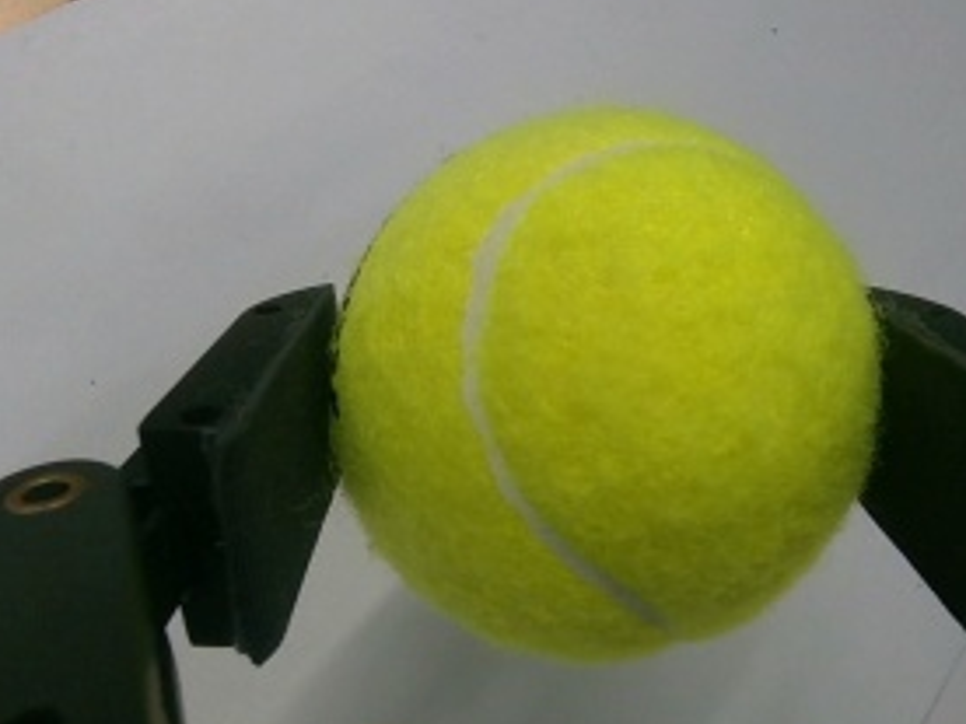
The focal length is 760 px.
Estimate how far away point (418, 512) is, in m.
0.09
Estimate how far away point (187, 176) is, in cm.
20.5
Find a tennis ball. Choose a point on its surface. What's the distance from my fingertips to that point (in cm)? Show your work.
Where the fingertips would meet: pixel (576, 373), depth: about 10.8 cm
Tennis ball: pixel (607, 337), depth: about 7.9 cm
Ahead = object depth - fingertip depth = 7.9 - 10.8 = -2.9 cm
Right of the fingertips: about 0.2 cm
Down from the fingertips: about -0.3 cm
Straight-line distance = sqrt(ahead^2 + right^2 + down^2) = sqrt((-2.9)^2 + 0.2^2 + (-0.3)^2) = 2.9 cm
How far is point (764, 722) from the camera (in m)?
0.16
